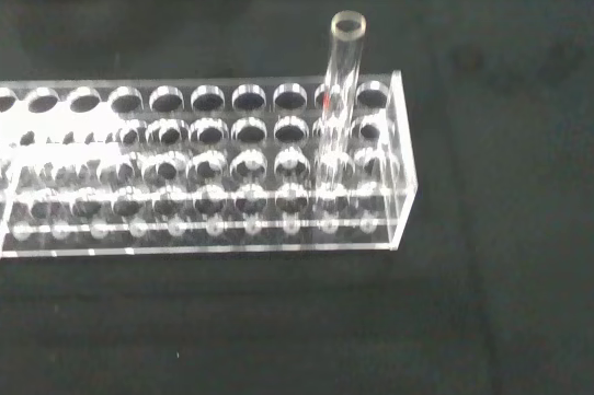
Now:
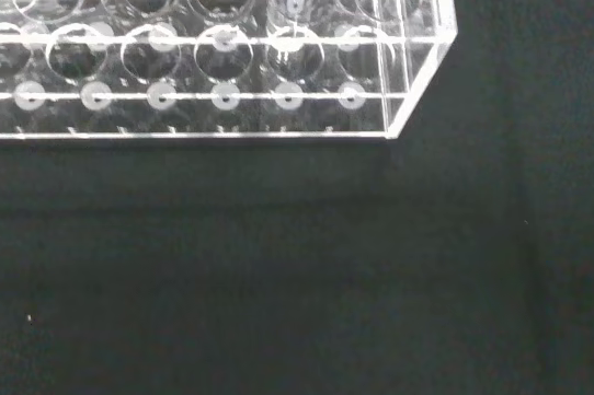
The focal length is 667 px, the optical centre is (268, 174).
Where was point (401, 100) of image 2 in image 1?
[396, 225]
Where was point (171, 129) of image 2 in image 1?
[258, 245]
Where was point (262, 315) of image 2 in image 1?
[317, 356]
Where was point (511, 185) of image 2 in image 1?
[471, 277]
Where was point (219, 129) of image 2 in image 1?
[287, 244]
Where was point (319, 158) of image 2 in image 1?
[349, 261]
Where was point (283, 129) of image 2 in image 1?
[326, 244]
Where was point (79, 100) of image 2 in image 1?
[205, 229]
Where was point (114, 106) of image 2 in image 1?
[225, 232]
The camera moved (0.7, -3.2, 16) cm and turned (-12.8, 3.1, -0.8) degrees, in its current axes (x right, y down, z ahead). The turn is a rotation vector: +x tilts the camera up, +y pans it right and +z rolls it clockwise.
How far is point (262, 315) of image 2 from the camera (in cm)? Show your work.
In image 1: (317, 356)
Lens distortion: small
Without the rotation = (317, 356) rotated by (12.8, -3.1, 0.8) degrees = (278, 203)
Shift in y = 203 - 315 = -112 px
Pixels from centre = 203 - 174 = 29 px
Depth = (focal length * move down - pixels from centre * move ahead) / shift = (667 * (-3.2) - 29 * 16) / (-112) = (-2134.4 - 464) / (-112) = -2598.4 / (-112) = 23.2 cm
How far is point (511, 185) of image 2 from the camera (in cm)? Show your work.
In image 1: (471, 277)
Lens distortion: small
Without the rotation = (471, 277) rotated by (12.8, -3.1, 0.8) degrees = (430, 129)
Shift in x = 430 - 511 = -81 px
Pixels from centre = 430 - 268 = 162 px
Depth = (focal length * move right - pixels from centre * move ahead) / shift = (667 * 0.7 - 162 * 16) / (-81) = (466.9 - 2592) / (-81) = -2125.1 / (-81) = 26.2 cm
